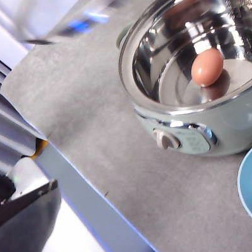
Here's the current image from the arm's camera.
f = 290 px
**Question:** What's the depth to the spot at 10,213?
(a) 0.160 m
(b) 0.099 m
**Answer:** (b)

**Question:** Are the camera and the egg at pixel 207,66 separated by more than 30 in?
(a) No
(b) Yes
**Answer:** (a)

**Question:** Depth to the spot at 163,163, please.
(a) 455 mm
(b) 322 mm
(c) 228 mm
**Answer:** (a)

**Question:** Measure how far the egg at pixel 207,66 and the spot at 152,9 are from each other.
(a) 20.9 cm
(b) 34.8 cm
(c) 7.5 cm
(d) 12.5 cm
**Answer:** (d)

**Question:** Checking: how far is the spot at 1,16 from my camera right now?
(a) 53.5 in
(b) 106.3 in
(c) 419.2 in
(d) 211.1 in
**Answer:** (a)

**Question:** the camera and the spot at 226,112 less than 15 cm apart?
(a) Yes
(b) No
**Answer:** (b)

